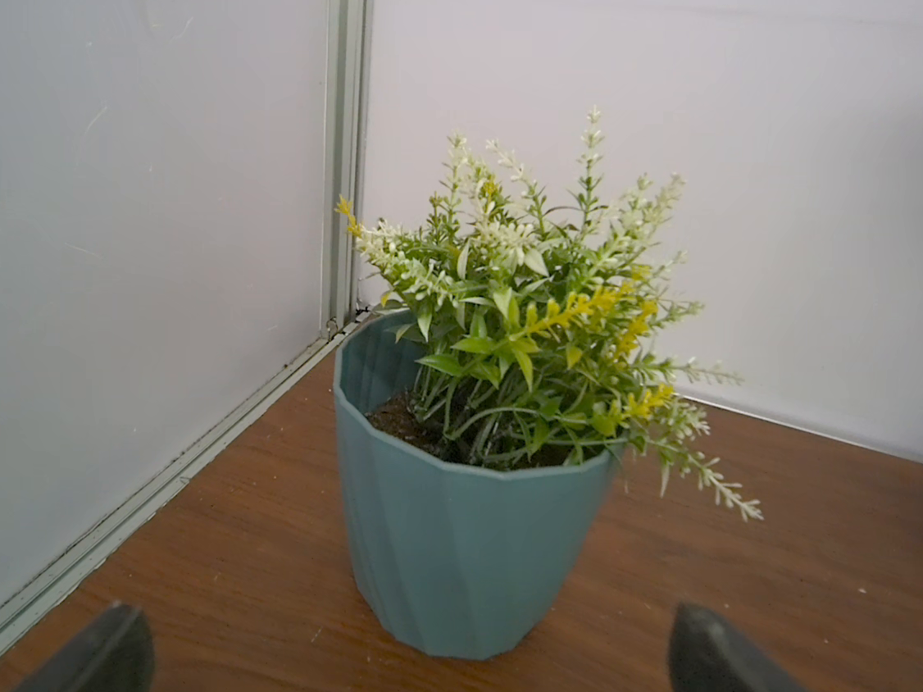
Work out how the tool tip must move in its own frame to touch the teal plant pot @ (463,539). The gripper should go 2.4 cm to the right, 8.5 cm down and 8.9 cm forward.
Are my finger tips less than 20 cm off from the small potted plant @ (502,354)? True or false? True
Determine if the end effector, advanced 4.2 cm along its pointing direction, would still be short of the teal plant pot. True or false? True
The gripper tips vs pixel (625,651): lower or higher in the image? In the image, the gripper tips appear higher than pixel (625,651).
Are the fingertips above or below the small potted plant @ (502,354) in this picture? The fingertips appear below the small potted plant @ (502,354) in the picture.
